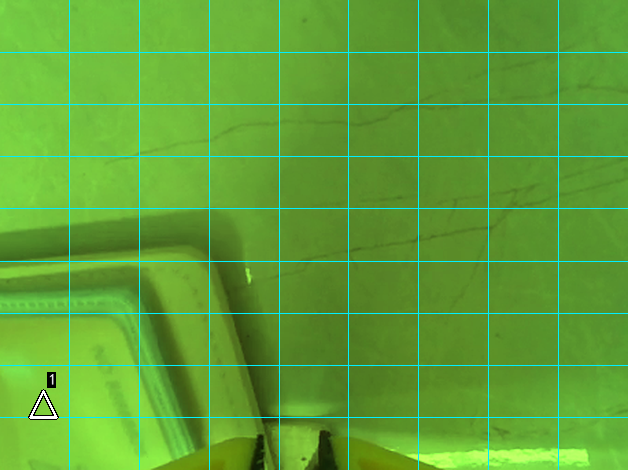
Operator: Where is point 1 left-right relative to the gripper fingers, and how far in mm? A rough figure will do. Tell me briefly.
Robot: About 51 mm to the left, I think.
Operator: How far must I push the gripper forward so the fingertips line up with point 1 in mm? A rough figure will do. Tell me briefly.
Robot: 18 mm or so.
